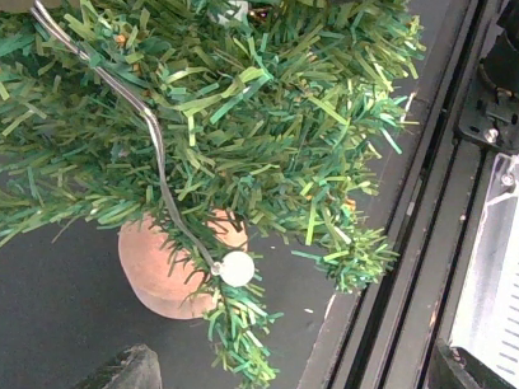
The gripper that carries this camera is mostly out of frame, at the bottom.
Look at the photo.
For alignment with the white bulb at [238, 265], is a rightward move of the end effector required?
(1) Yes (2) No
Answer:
2
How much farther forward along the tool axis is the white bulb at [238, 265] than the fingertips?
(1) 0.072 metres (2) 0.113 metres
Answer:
2
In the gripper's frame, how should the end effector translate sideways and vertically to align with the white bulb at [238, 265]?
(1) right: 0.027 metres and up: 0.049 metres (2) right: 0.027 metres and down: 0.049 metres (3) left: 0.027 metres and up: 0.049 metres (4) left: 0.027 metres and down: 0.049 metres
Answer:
4
